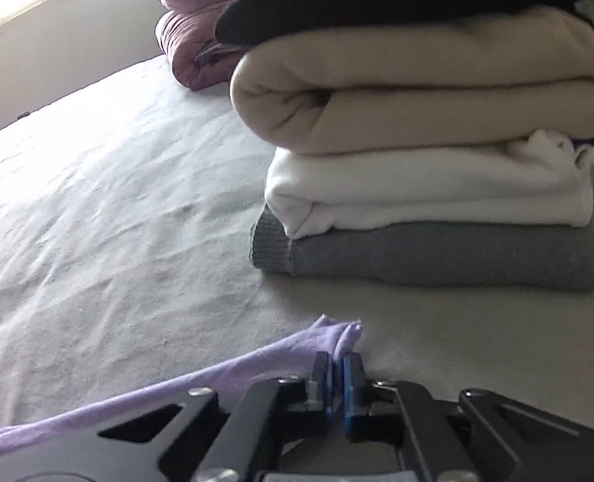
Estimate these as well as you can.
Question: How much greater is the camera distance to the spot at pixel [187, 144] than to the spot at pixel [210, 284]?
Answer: 19.6 centimeters.

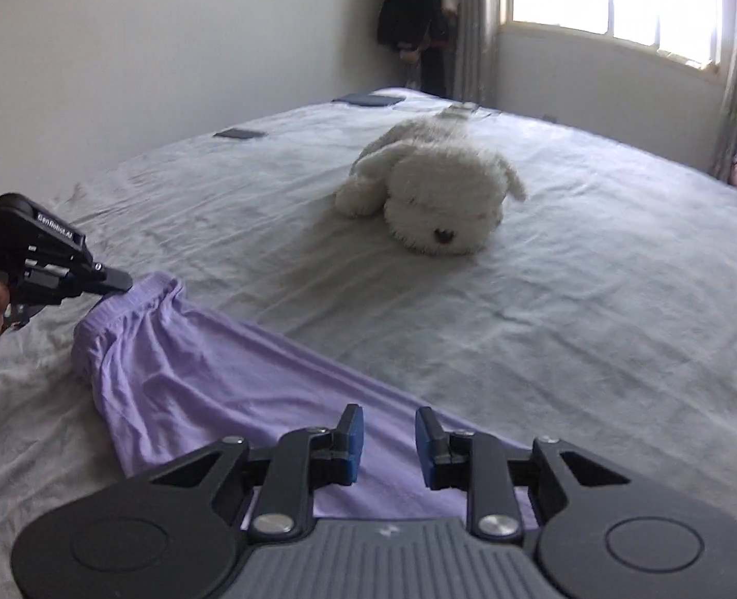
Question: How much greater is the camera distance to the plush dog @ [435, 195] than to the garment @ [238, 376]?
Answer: 11.3 centimeters.

